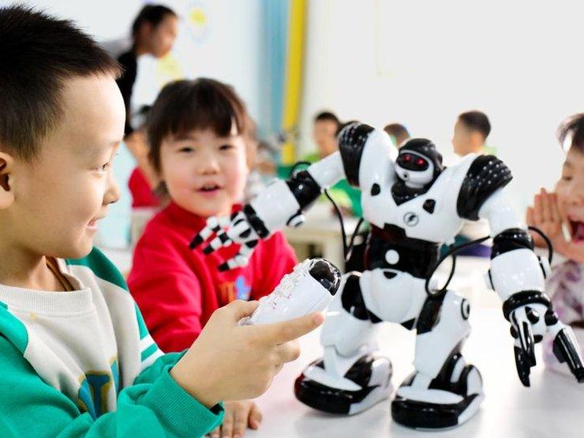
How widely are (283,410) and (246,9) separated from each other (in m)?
3.39

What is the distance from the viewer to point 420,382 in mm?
694

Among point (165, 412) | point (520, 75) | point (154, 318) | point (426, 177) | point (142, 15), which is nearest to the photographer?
point (165, 412)

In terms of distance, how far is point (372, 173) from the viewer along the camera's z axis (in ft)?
2.28

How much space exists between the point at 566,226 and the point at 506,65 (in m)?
0.62

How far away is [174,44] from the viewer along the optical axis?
3.22 m

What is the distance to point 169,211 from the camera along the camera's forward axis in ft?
3.15

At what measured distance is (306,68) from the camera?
3.94 m

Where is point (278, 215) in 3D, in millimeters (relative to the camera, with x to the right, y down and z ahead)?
(-15, -4, 731)

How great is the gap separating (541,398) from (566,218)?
245mm

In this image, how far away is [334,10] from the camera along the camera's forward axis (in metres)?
3.78

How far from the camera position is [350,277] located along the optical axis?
2.44ft

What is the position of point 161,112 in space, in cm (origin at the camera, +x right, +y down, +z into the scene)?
(-18, -15, 96)

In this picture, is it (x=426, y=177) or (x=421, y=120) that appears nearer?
(x=426, y=177)

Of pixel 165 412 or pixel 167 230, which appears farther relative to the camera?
pixel 167 230

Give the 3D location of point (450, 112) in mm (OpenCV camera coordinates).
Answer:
(196, -132, 845)

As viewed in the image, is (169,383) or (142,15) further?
(142,15)

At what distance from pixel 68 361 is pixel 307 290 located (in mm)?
213

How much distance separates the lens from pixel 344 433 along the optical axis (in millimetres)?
664

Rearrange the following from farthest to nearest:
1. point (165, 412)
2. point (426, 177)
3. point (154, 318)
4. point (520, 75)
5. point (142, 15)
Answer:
1. point (142, 15)
2. point (520, 75)
3. point (154, 318)
4. point (426, 177)
5. point (165, 412)

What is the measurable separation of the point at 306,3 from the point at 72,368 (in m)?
3.63

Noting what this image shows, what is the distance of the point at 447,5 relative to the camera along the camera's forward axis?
6.70 ft

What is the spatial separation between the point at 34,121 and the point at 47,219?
8 centimetres
